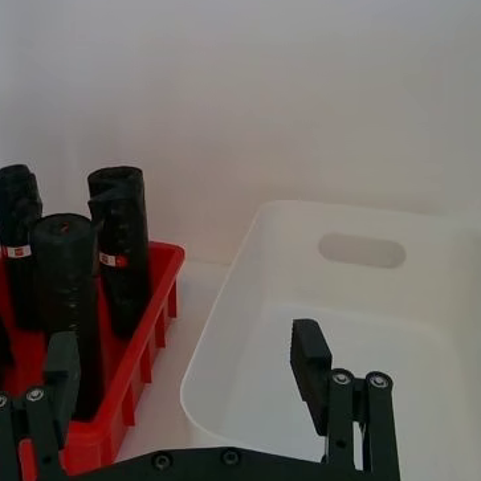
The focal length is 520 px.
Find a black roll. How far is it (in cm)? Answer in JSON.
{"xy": [64, 237], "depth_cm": 34.2}
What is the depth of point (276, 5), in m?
0.492
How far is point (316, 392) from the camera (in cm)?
14.4
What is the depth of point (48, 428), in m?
0.137
